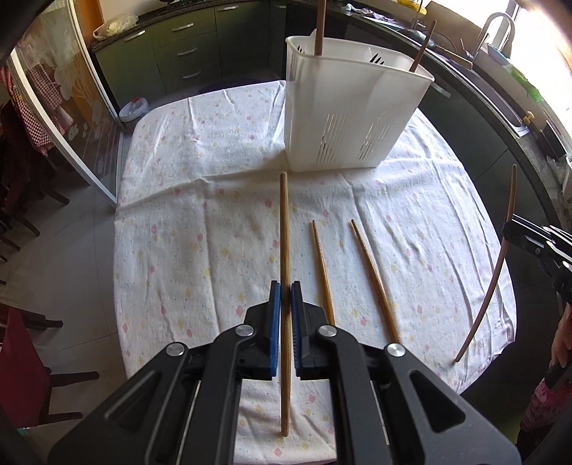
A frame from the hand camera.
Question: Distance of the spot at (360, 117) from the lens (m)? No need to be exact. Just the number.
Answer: 0.19

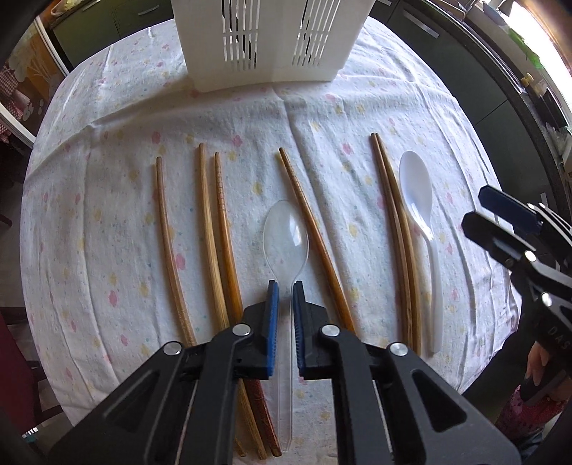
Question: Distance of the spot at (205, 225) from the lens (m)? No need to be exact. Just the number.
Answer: 0.13

